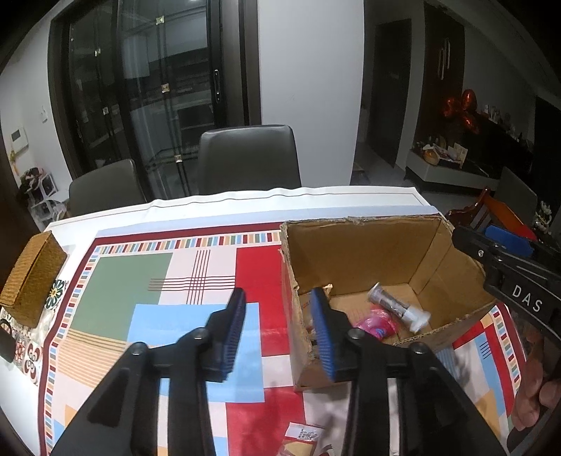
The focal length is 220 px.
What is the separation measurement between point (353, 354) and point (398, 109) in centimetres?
300.8

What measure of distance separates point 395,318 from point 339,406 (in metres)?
0.154

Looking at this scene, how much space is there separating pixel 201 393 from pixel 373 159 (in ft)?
10.352

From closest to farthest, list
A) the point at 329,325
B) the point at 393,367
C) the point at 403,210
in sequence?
the point at 393,367 < the point at 329,325 < the point at 403,210

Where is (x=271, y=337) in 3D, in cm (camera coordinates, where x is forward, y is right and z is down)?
(28.1, -0.9, 13.9)

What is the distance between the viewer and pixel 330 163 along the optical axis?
131.8cm

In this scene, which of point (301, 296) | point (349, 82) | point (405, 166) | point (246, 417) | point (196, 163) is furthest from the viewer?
point (405, 166)

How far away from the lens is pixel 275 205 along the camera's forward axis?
0.521 meters

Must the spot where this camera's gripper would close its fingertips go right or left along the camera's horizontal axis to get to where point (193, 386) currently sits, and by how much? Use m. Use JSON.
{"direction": "left", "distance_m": 0.026}

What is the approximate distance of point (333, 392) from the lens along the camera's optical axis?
21.5cm

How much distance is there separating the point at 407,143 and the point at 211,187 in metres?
2.390

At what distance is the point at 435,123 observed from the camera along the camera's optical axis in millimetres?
1715

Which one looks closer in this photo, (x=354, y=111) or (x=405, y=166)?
(x=354, y=111)

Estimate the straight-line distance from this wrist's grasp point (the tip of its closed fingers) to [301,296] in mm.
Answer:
178

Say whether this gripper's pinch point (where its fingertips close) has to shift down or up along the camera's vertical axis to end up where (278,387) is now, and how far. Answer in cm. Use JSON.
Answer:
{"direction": "down", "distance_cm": 15.2}

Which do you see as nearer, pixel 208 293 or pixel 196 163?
pixel 208 293

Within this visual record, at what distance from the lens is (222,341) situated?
0.255ft

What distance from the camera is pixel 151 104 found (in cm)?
100.9

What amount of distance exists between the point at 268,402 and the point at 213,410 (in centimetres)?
7.2

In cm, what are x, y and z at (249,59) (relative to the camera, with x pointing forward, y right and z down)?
(85.1, -15.4, -95.2)

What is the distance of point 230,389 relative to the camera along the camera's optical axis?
8.71 inches

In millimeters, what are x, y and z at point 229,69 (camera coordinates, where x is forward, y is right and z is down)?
(936, -280, -969)

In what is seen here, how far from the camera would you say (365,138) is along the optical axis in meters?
3.094

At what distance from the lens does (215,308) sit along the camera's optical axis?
31.5cm

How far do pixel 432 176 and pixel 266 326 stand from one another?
2.350 meters

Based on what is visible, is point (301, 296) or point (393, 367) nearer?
point (393, 367)

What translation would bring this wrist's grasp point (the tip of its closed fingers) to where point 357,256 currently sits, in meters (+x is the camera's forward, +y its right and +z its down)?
(0.136, 0.103, -0.011)
